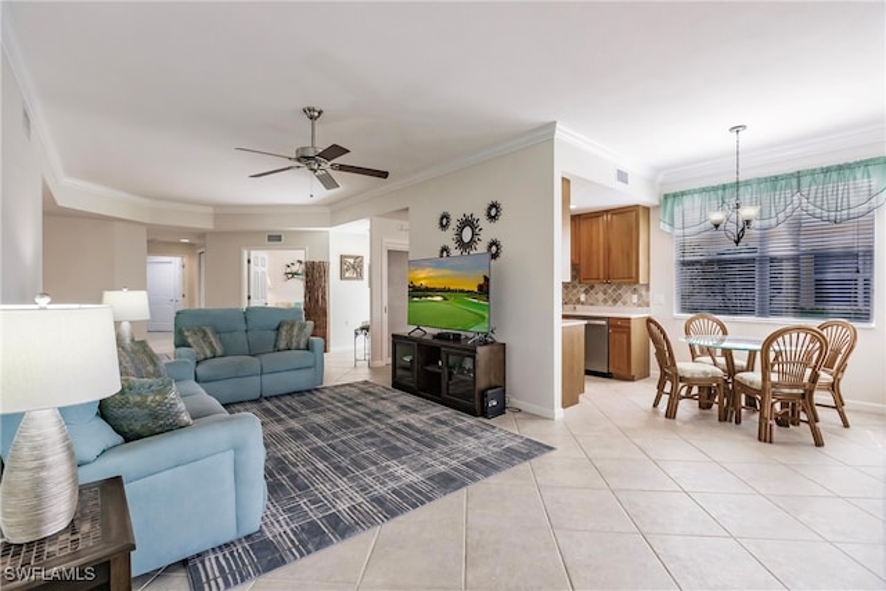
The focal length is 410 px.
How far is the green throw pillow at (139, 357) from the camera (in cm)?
315.0
